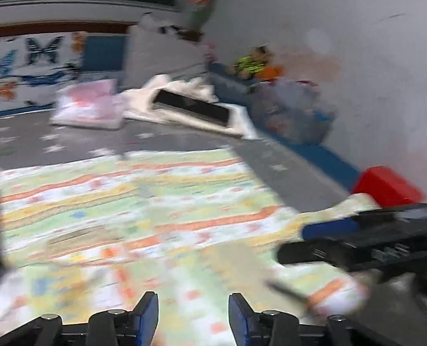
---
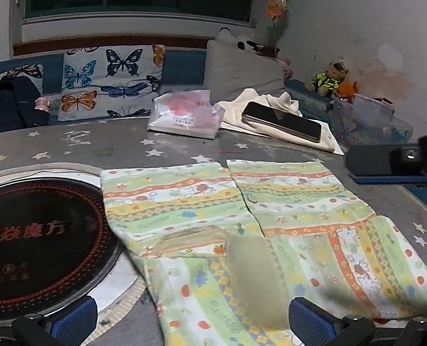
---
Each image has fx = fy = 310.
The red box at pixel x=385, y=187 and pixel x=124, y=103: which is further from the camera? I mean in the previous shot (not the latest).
the red box at pixel x=385, y=187
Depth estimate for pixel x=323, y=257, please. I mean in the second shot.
259 mm
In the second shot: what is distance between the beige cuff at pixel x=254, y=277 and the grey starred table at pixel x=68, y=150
352 mm
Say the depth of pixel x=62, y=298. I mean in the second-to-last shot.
189 mm
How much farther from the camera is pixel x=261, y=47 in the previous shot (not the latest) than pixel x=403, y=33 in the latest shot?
527 mm
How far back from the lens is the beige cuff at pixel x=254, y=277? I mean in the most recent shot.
228 mm
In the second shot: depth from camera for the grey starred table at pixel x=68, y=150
437 mm
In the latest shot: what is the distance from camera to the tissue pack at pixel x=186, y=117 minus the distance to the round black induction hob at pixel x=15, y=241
274 mm
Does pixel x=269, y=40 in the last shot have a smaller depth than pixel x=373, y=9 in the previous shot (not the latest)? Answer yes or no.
no
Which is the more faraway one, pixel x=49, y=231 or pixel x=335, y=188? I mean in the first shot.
pixel x=335, y=188
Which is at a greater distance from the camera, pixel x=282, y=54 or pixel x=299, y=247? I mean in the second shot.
pixel x=282, y=54
